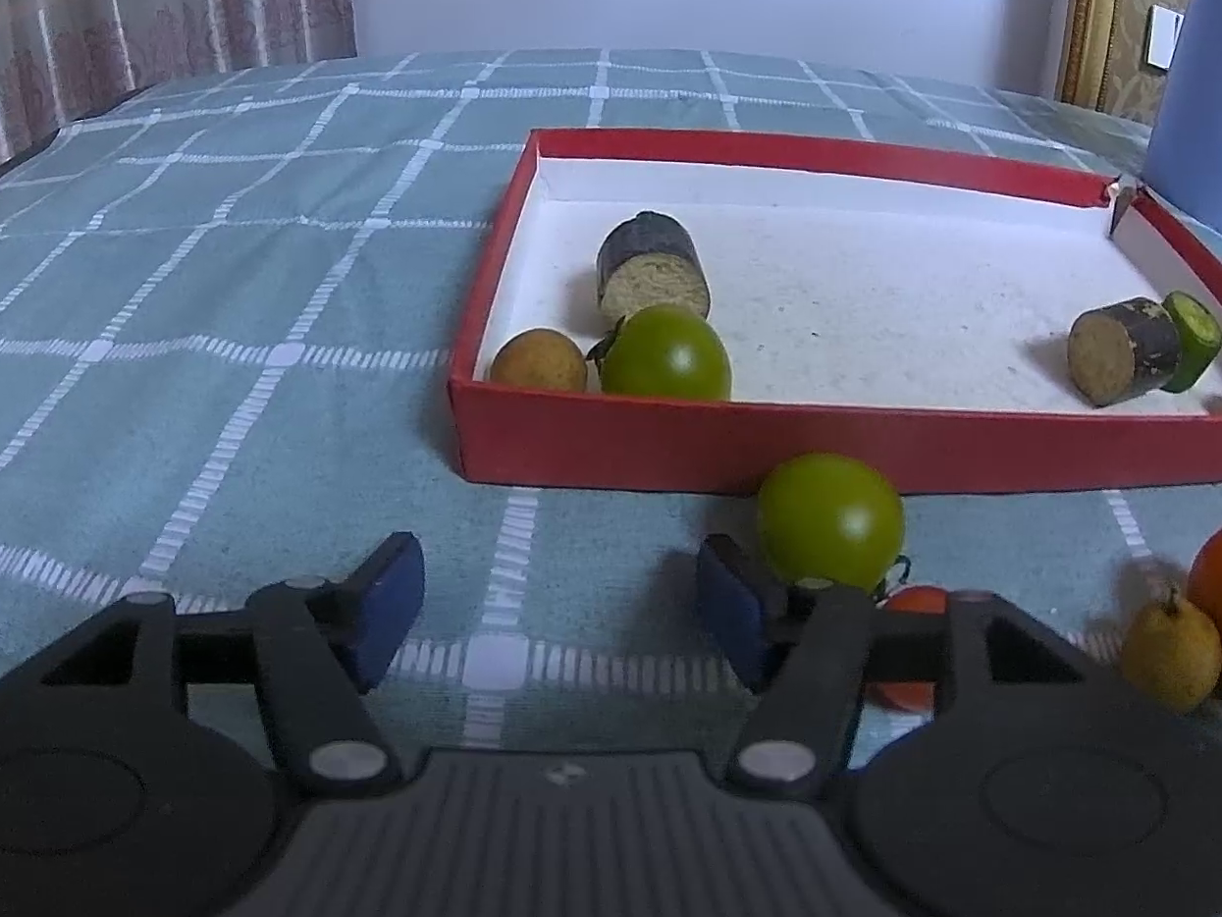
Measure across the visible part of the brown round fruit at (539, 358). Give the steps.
True span ~ 2.4 cm
Endpoints: (497, 353), (585, 365)
Span in pixels = sqrt((585 - 497)**2 + (365 - 353)**2) = 89 px
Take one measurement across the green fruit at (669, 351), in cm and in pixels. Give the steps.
True span ~ 3.1 cm
Endpoints: (607, 347), (727, 356)
Span in pixels = sqrt((727 - 607)**2 + (356 - 347)**2) = 120 px
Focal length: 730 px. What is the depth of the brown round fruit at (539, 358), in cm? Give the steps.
Depth = focal length * true span / span in pixels = 730 * 2.4 / 89 = 19.7 cm
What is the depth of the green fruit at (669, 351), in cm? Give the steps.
Depth = focal length * true span / span in pixels = 730 * 3.1 / 120 = 18.9 cm
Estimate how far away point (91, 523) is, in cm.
17.0
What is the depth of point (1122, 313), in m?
0.194
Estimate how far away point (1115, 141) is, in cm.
49.1
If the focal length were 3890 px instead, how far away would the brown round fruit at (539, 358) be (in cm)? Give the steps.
Depth = focal length * true span / span in pixels = 3890 * 2.4 / 89 = 104.9 cm
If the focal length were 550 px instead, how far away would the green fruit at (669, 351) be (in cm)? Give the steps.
Depth = focal length * true span / span in pixels = 550 * 3.1 / 120 = 14.2 cm
